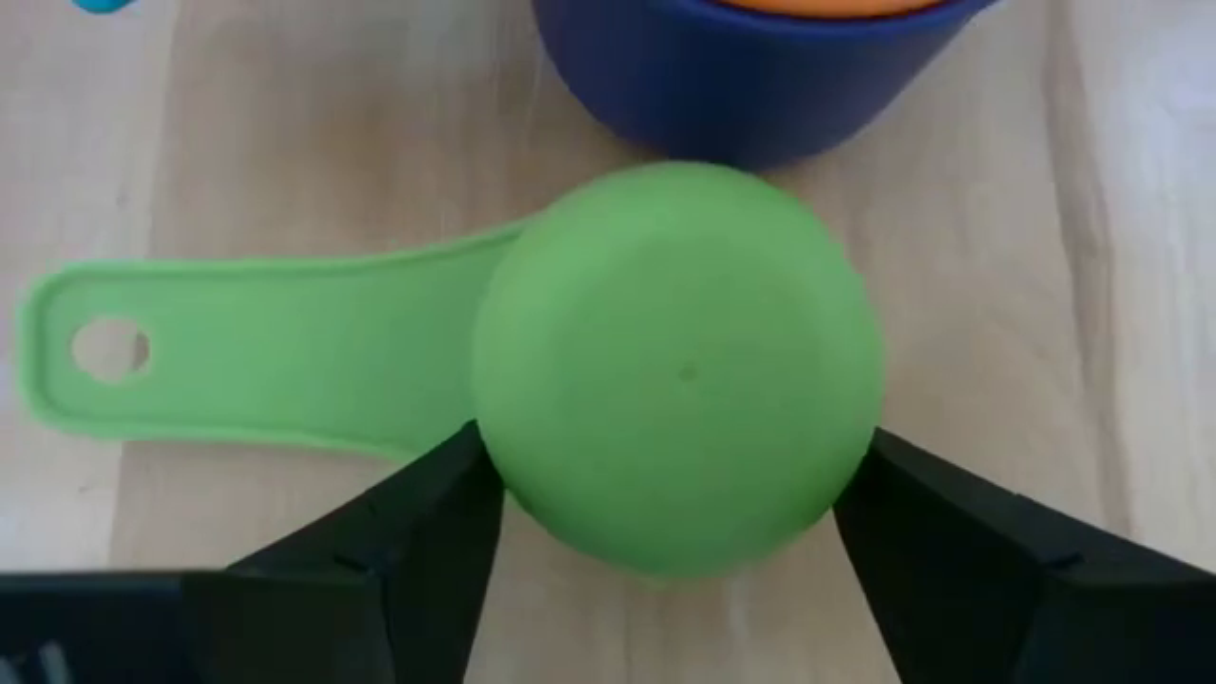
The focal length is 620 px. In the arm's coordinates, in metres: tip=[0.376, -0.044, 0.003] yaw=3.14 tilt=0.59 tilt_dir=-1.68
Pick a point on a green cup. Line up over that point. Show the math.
Green cup: pixel (677, 361)
Spot straight below the gripper: (670, 455)
Gap right in the picture ≈ -0.003 m
Gap up in the picture ≈ 0.010 m
Picture right, in the arm's axes = (cos(yaw), sin(yaw)) = (cos(3.14), sin(3.14)) = (-1.000, 0.002)
Picture up, in the arm's axes = (-sin(yaw), cos(yaw)) = (-0.002, -1.000)
Move = gap right × picture right + gap up × picture up = -0.003 × (-1.000, 0.002) + 0.010 × (-0.002, -1.000) = (0.003, -0.010) m
New position = tip + move = (0.376, -0.044) + (0.003, -0.010) = (0.379, -0.054) m
Length of the move = √(0.003² + (-0.010)²) = 0.010 m
Lined up to begin with (within 0.02 m)? 0.010 < 0.02, so yes
